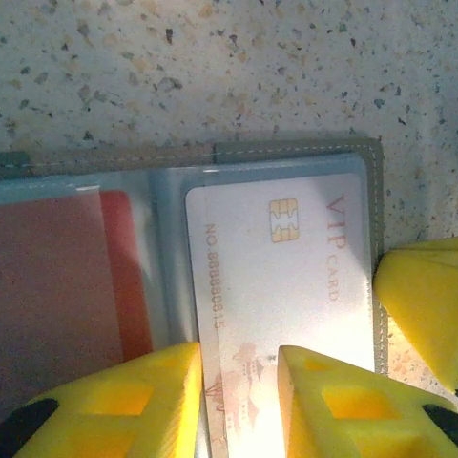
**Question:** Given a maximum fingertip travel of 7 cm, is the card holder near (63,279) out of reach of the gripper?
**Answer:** No

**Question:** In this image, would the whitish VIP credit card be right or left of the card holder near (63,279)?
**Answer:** right

